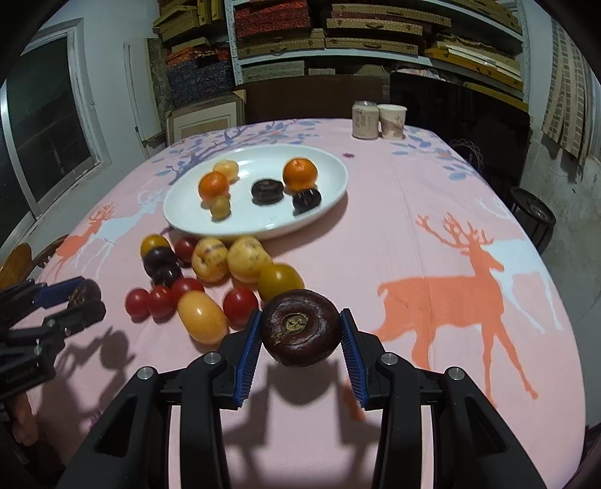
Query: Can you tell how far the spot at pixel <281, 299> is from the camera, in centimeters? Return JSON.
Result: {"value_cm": 11.5}
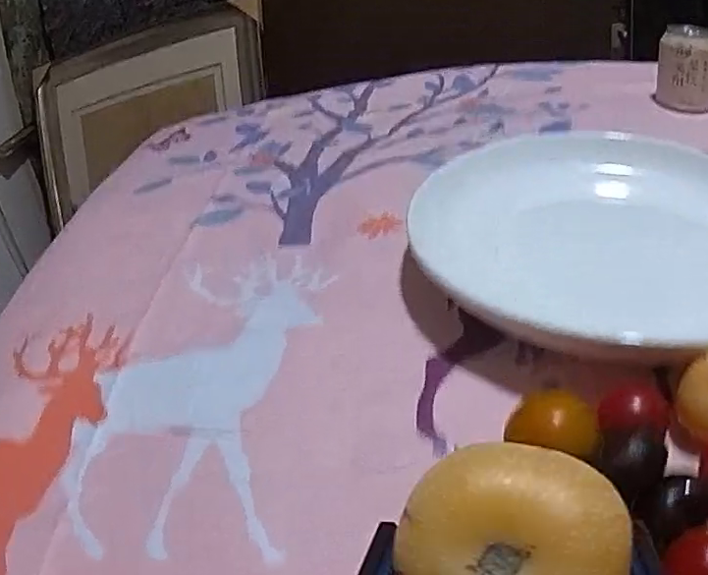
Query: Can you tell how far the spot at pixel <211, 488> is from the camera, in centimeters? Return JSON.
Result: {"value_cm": 25.3}
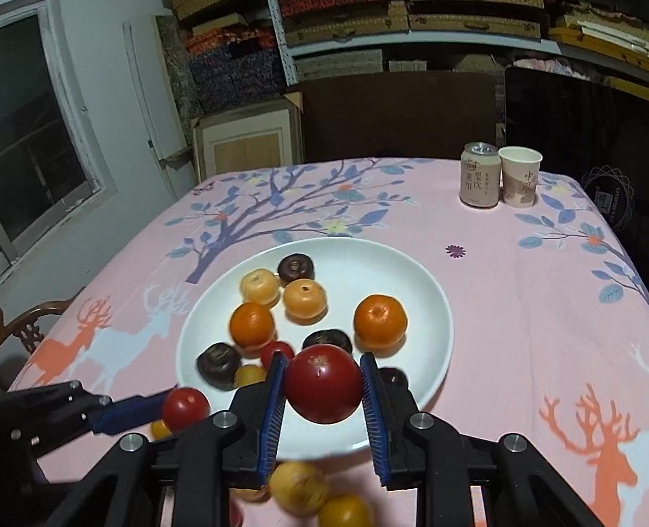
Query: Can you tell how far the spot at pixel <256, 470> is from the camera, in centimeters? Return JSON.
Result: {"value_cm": 5.9}
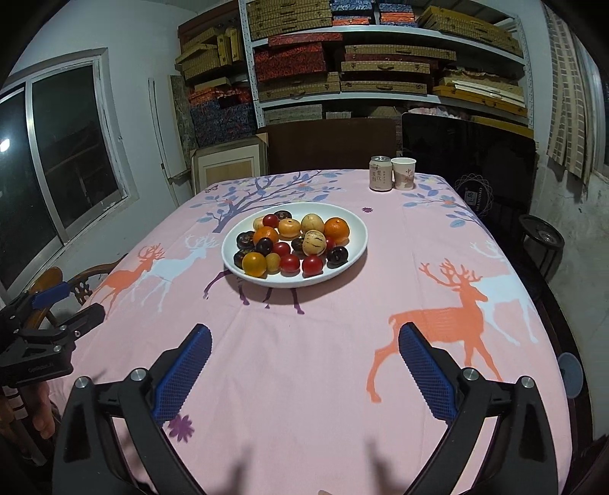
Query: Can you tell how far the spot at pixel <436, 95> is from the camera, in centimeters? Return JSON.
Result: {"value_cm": 98.6}
